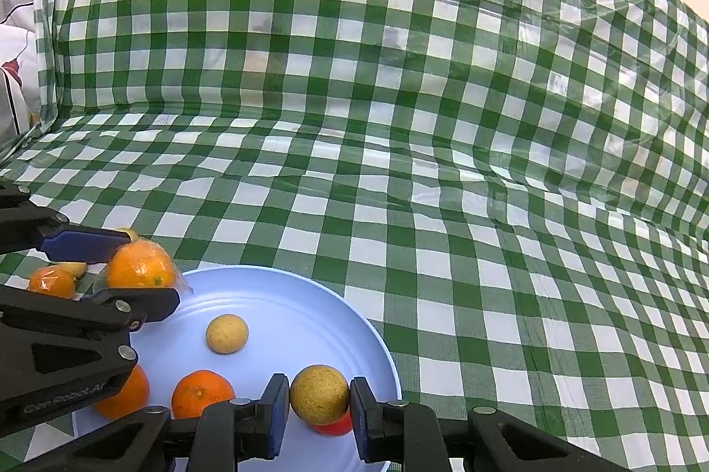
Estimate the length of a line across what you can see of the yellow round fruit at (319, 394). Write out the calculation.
Real size: about 2.3 cm
Endpoints: (319, 365), (319, 425)
Size in pixels = 425 - 365 = 60 px
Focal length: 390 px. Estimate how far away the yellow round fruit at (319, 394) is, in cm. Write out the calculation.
Depth = focal length * real size / size in pixels = 390 * 2.3 / 60 = 14.9 cm
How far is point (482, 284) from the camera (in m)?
0.345
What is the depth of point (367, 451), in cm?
9.9
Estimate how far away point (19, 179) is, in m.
0.384
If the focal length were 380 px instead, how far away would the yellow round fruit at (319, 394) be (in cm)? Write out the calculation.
Depth = focal length * real size / size in pixels = 380 * 2.3 / 60 = 14.6 cm
